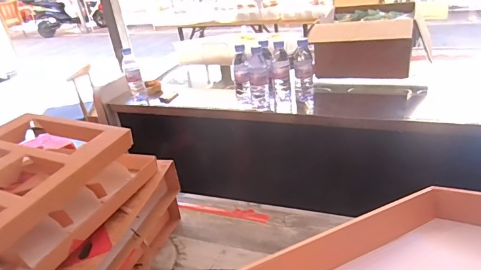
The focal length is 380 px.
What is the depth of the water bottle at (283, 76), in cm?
118.1
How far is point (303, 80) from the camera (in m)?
1.125
